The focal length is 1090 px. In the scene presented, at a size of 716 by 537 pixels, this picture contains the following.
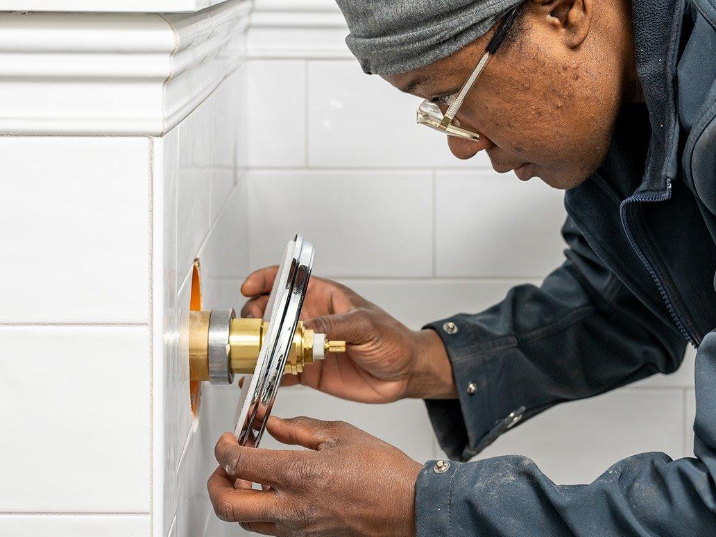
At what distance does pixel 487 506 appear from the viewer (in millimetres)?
784

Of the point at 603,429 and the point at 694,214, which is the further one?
the point at 603,429

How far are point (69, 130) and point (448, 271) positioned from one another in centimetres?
87

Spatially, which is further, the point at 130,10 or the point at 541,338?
the point at 541,338

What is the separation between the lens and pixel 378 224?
1.52m

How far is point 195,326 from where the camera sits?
92 centimetres

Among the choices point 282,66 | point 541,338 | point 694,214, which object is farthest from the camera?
point 282,66

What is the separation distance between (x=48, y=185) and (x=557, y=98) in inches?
15.7

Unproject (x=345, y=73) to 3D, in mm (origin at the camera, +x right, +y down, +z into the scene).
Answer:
(-16, -266, 1484)

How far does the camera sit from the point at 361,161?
4.95 ft

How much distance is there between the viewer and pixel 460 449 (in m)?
1.27

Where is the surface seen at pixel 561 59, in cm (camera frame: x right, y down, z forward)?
(16, -17, 85)

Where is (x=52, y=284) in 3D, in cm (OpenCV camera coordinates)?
(-20, 1, 74)

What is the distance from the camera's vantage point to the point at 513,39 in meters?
0.83

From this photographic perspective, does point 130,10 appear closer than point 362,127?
Yes

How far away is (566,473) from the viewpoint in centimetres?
157

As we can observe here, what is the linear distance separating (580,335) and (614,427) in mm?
360

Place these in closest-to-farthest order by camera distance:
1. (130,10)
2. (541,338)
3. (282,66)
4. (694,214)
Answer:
(130,10), (694,214), (541,338), (282,66)

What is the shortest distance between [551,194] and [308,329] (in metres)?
0.61

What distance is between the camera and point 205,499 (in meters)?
1.15

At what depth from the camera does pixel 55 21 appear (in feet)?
2.32

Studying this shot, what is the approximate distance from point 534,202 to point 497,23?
2.34 feet

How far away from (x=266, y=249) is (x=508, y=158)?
64 cm
